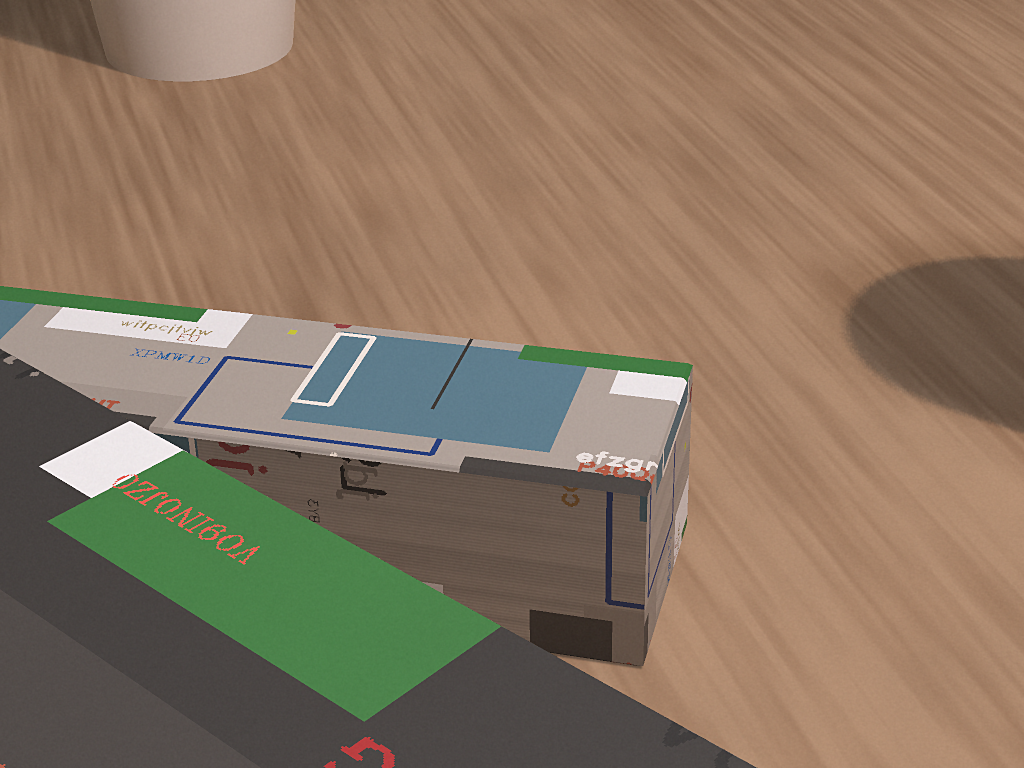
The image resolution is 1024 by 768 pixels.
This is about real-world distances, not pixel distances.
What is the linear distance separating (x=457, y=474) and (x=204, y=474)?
9.6 centimetres

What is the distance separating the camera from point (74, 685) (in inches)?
7.58

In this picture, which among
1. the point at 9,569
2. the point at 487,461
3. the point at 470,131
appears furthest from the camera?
the point at 470,131

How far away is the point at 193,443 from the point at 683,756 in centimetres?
16.7

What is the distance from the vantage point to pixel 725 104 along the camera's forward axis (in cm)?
55.5

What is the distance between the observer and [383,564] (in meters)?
0.21

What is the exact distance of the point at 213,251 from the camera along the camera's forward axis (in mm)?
476

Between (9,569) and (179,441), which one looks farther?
(179,441)

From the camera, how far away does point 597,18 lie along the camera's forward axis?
0.62 metres

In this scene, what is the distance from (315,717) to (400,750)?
0.01 meters

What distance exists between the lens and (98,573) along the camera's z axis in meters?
0.21

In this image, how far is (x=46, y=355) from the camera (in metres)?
0.35

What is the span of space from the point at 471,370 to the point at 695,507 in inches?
2.31

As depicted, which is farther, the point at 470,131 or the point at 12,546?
the point at 470,131

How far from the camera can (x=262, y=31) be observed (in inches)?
22.84

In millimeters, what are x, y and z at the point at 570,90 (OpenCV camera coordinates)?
(18, -90, 567)

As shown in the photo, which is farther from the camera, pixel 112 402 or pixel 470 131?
pixel 470 131

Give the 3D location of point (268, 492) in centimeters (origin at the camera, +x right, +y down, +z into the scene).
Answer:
(-4.3, 1.9, 33.1)

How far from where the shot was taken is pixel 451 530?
1.066ft

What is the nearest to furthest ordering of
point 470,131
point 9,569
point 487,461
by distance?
1. point 9,569
2. point 487,461
3. point 470,131

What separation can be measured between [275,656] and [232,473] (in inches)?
5.42

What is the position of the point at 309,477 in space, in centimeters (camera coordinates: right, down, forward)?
(-3.6, 1.6, 32.7)

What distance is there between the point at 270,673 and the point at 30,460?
0.177 feet
